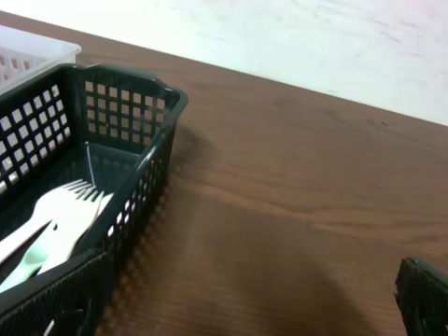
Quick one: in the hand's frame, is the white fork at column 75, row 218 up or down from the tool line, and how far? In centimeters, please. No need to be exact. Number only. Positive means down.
7
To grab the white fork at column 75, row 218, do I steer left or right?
left
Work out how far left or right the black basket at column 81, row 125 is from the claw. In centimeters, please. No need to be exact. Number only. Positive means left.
18
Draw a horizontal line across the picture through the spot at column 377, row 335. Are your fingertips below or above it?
above
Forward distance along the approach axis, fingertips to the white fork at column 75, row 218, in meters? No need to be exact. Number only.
0.13
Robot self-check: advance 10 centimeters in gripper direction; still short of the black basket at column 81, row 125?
yep
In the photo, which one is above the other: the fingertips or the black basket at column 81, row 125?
the black basket at column 81, row 125
